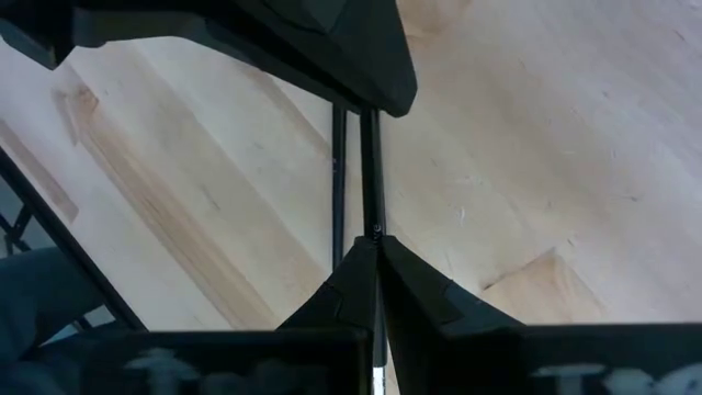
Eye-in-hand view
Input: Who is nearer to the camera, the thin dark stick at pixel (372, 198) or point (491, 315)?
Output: The closer one is point (491, 315).
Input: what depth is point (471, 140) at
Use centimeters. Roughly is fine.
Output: Looks like 14 cm.
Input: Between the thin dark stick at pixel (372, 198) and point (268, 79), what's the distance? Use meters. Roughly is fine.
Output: My estimate is 0.09 m.
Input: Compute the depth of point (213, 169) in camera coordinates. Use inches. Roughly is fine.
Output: Point (213, 169) sits about 7 in away.
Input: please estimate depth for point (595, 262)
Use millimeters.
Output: Around 134 mm.
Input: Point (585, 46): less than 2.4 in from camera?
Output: No.
